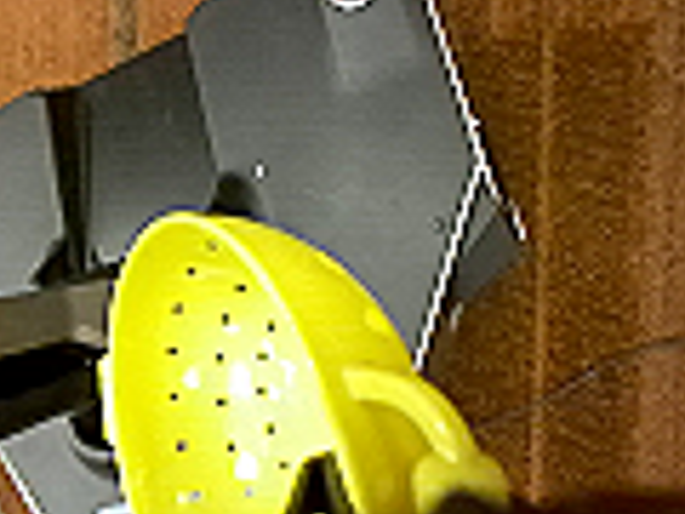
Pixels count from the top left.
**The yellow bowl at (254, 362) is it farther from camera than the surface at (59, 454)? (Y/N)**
N

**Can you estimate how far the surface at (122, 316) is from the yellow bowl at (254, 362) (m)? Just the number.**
0.052

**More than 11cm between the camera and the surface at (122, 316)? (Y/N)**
Y

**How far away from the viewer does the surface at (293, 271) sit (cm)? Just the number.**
14.9

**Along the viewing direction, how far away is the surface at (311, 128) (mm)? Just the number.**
445

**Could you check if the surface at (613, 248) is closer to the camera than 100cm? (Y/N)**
Y

